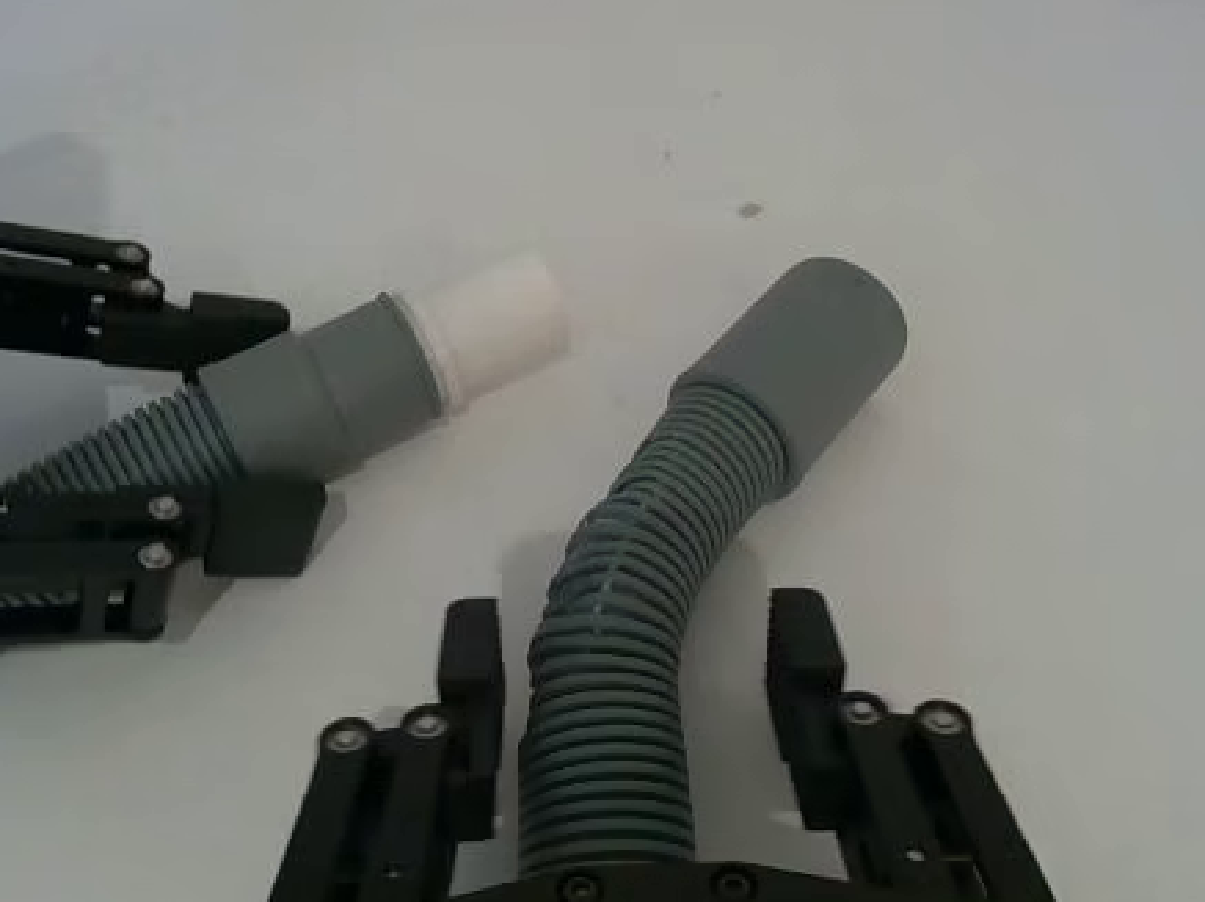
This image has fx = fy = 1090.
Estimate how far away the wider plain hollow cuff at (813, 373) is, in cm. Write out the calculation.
Physical size ≈ 2.4 cm
Opposite edges: (749, 309), (854, 414)
Size in pixels = √((854 − 749)² + (414 − 309)²) = 148 px
Distance from the camera = focal length × physical size ÷ size in pixels = 1090 × 2.4 ÷ 148 = 17.7 cm
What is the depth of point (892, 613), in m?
0.183
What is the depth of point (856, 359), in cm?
17.6
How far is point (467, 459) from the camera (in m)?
0.199
